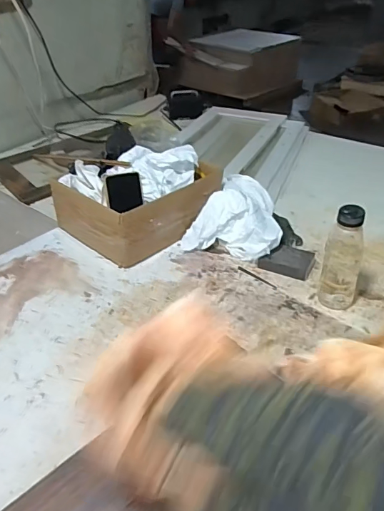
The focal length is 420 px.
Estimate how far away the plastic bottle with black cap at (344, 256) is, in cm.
72.7
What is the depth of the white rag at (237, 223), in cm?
94.3
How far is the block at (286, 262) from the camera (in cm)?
86.6
